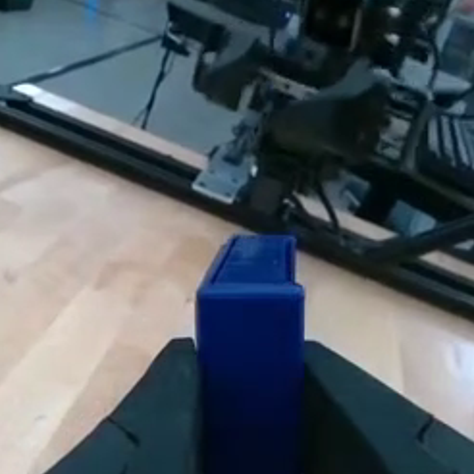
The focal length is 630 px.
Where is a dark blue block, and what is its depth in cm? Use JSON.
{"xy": [253, 353], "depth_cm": 9.5}
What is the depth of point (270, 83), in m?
0.477
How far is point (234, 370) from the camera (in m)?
0.095
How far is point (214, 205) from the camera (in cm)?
71.2
